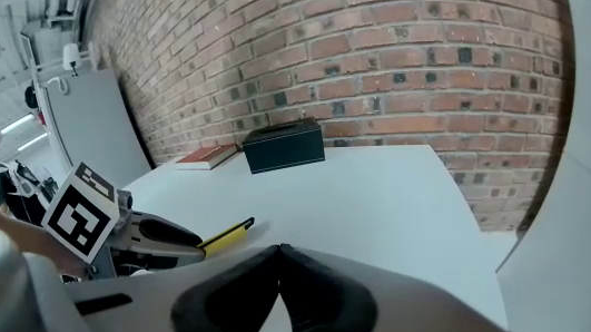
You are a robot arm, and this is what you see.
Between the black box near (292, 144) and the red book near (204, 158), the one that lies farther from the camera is the red book.
